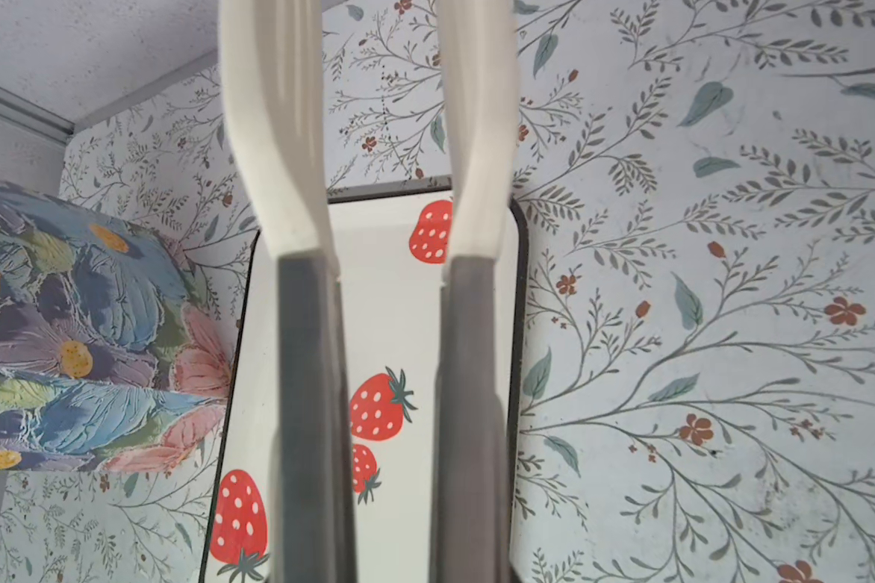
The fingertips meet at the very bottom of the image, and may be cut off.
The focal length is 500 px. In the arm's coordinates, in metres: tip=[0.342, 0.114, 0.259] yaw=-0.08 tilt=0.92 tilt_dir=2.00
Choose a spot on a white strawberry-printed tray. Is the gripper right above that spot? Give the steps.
White strawberry-printed tray: pixel (392, 234)
Where the gripper would land: (614, 491)
Offset right in the picture ≈ -0.144 m
Offset up in the picture ≈ 0.179 m
Picture right, in the arm's axes = (cos(yaw), sin(yaw)) = (cos(-0.08), sin(-0.08)) = (0.997, -0.080)
Picture up, in the arm's axes = (-sin(yaw), cos(yaw)) = (0.080, 0.997)
Move = offset right · picture right + offset up · picture up = -0.144 · (0.997, -0.080) + 0.179 · (0.080, 0.997) = (-0.129, 0.190) m
Goal = tip + move = (0.342, 0.114) + (-0.129, 0.190) = (0.213, 0.304) m
Length of the move = √((-0.129)² + 0.190²) = 0.230 m
Lined up (within 0.02 m)? 0.230 ≥ 0.02, so no
